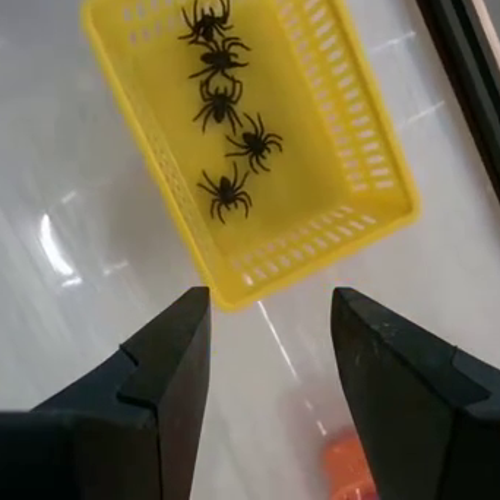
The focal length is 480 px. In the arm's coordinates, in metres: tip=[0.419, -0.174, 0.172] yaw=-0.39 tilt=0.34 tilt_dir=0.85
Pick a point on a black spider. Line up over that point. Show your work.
Black spider: at (227, 192)
Spot straight below the gripper: (225, 258)
Error right in the image ~ 0.002 m
Error up in the image ~ 0.038 m
Image right, in the arm's axes = (cos(yaw), sin(yaw)) = (cos(-0.39), sin(-0.39)) = (0.925, -0.380)
Image up, in the arm's axes = (-sin(yaw), cos(yaw)) = (0.380, 0.925)
Move = error right * image right + error up * image up = 0.002 * (0.925, -0.380) + 0.038 * (0.380, 0.925) = (0.016, 0.034) m
Goal = tip + move = (0.419, -0.174) + (0.016, 0.034) = (0.435, -0.140) m
Distance to move = sqrt(0.016**2 + 0.034**2) = 0.038 m
Lined up before the move (within 0.02 m)? 0.038 >= 0.02, so no
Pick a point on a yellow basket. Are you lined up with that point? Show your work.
Yellow basket: at (334, 198)
Spot straight below the gripper: (225, 258)
Error right in the image ~ 0.065 m
Error up in the image ~ 0.034 m
Image right, in the arm's axes = (cos(yaw), sin(yaw)) = (cos(-0.39), sin(-0.39)) = (0.925, -0.380)
Image up, in the arm's axes = (-sin(yaw), cos(yaw)) = (0.380, 0.925)
Move = error right * image right + error up * image up = 0.065 * (0.925, -0.380) + 0.034 * (0.380, 0.925) = (0.073, 0.007) m
Goal = tip + move = (0.419, -0.174) + (0.073, 0.007) = (0.492, -0.167) m
Distance to move = sqrt(0.073**2 + 0.007**2) = 0.073 m
Lined up (within 0.02 m)? 0.073 >= 0.02, so no
